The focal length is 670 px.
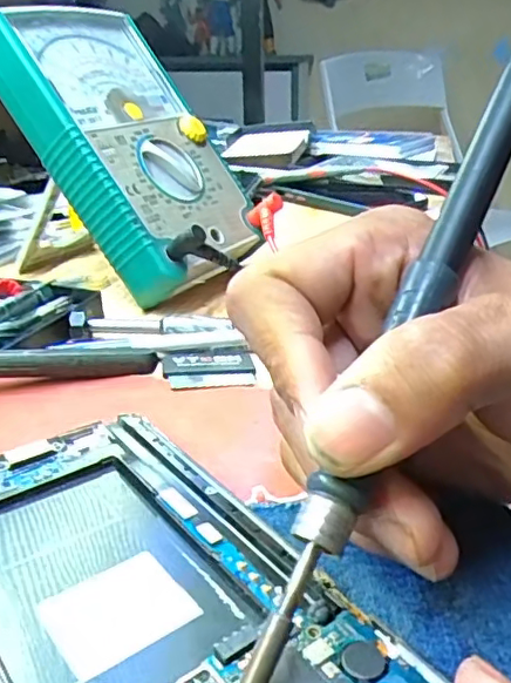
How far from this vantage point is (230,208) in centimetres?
40.7

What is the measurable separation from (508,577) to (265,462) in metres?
0.085

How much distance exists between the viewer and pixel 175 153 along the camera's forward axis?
395 mm

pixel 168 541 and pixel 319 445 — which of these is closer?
pixel 319 445

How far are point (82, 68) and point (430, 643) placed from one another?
0.347 m

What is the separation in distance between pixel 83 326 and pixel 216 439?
4.68 inches

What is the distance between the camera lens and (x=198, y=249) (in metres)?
0.346

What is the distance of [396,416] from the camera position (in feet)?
0.430

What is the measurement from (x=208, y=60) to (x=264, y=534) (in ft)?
8.301

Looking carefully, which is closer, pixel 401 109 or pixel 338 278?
pixel 338 278

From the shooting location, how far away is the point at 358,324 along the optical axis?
6.88 inches

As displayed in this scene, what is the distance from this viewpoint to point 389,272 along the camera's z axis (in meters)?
0.169

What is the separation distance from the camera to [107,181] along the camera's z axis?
345 mm

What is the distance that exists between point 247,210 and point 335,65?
1338 millimetres

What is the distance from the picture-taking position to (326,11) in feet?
7.707

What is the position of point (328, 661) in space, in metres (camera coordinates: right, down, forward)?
(0.015, 0.067, 0.141)

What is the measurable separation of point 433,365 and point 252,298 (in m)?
0.051

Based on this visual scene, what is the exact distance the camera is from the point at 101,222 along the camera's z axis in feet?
1.171

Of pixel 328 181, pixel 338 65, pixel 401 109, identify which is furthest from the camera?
pixel 401 109

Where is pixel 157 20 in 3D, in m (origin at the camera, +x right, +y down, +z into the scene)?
(-0.350, -1.147, 2.406)

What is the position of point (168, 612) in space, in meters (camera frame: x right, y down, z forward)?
(-0.021, 0.064, 0.159)

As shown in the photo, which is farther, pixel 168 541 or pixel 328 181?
pixel 328 181

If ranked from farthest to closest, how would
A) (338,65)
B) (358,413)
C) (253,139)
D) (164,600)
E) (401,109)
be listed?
(401,109) → (338,65) → (253,139) → (164,600) → (358,413)
